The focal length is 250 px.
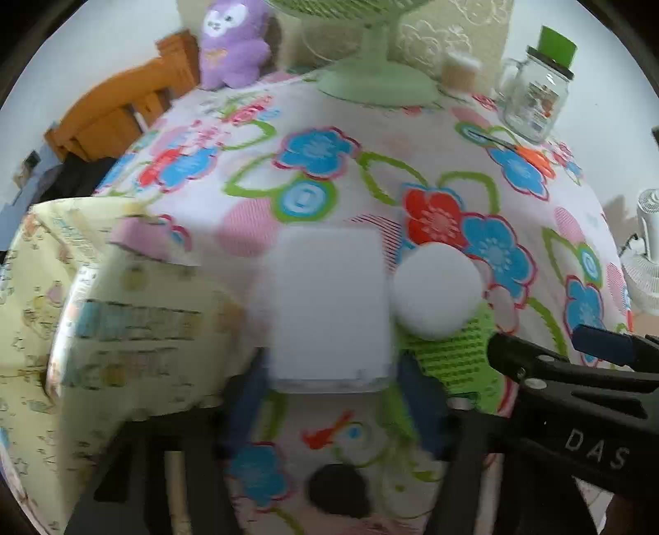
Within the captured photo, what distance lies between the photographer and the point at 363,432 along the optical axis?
117mm

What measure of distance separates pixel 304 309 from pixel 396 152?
0.180 meters

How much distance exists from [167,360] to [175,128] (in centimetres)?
35.2

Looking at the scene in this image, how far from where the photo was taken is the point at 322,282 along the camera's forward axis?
0.108m

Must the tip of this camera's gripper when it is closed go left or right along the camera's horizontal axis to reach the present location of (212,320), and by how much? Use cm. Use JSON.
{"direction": "left", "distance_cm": 5.8}

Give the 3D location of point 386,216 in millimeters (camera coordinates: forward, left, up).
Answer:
(172, -39, 50)

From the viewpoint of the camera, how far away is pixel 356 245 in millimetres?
113

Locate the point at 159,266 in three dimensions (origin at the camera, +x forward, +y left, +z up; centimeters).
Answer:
(7.2, 5.9, 0.7)

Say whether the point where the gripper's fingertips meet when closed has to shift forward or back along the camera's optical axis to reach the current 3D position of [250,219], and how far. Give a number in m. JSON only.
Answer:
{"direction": "forward", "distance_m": 0.044}

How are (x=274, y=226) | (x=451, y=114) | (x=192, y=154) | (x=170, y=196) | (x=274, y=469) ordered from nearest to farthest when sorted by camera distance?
(x=274, y=469), (x=274, y=226), (x=170, y=196), (x=192, y=154), (x=451, y=114)

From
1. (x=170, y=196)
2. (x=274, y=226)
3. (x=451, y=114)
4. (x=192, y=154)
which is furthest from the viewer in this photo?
(x=451, y=114)

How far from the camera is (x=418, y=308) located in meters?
0.116

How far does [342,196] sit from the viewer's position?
180mm

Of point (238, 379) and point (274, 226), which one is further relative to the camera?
point (274, 226)

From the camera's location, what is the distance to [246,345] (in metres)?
0.138

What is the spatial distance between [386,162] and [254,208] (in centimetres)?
11.7

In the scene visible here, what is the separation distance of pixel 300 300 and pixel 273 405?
0.211ft

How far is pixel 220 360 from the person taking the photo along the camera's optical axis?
0.128 m

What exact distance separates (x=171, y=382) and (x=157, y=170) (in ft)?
0.839

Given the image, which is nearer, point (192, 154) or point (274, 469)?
point (274, 469)

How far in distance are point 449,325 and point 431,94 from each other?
325mm

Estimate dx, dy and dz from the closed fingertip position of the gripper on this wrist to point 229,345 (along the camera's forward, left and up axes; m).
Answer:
(0.005, 0.059, 0.001)

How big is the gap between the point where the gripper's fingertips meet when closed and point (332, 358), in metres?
0.034

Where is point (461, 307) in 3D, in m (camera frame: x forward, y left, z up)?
(0.116, -0.066, -0.010)

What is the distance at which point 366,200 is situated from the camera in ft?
0.584

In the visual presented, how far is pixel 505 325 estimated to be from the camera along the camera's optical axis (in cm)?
13.6

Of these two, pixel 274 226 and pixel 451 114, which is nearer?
pixel 274 226
